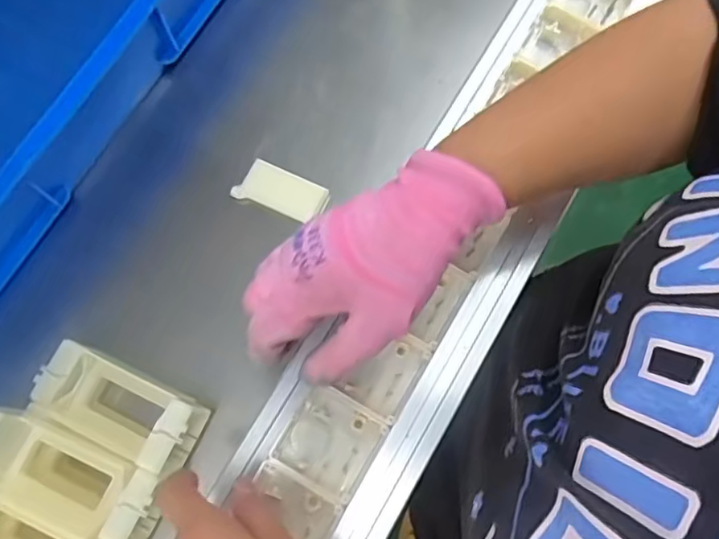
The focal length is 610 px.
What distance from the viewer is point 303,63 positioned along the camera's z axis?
0.582 m

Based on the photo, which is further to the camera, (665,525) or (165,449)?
(165,449)

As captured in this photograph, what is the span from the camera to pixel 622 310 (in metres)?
0.247

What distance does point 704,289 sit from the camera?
0.724 feet

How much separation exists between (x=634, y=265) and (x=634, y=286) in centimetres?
1.4

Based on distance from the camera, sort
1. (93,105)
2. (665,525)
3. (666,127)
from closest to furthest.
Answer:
(665,525) < (666,127) < (93,105)

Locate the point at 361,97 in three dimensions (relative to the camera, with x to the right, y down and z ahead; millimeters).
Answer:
(2, -163, 575)

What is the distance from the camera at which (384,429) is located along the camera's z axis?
34.7cm

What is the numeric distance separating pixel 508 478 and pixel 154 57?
19.23 inches

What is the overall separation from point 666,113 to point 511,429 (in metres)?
0.171

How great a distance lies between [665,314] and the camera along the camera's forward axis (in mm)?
228

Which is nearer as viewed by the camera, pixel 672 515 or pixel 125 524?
pixel 672 515

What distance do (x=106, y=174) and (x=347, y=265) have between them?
381mm

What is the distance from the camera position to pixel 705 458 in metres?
0.192

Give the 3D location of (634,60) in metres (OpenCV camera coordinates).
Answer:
(0.137, -0.104, 0.302)

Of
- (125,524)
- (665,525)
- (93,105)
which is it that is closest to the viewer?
(665,525)

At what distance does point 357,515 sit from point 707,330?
283 mm

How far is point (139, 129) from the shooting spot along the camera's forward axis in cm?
58.0

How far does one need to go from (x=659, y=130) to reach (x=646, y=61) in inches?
1.36

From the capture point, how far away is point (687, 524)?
0.188 metres

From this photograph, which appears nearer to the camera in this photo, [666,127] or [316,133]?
[666,127]

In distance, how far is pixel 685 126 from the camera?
306mm

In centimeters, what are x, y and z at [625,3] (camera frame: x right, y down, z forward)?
(19.3, -19.3, 43.9)
